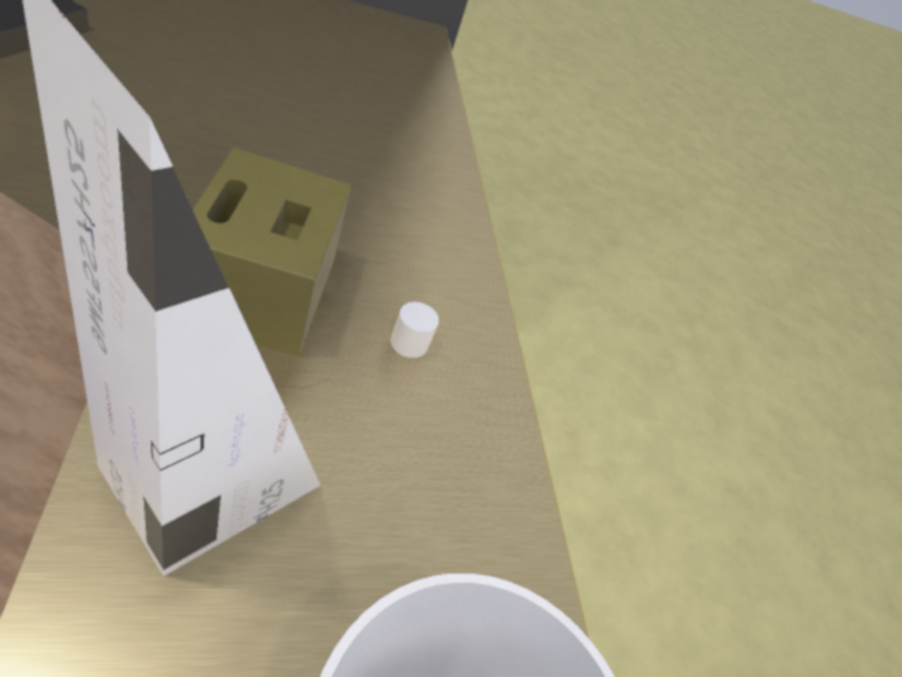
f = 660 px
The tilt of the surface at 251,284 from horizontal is 90°.
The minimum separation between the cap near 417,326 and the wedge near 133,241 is 66 mm.
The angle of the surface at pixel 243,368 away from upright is 0°.
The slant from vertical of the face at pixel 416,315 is 90°.
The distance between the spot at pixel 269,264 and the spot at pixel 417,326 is 70 mm.
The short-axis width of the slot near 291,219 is 11 mm.
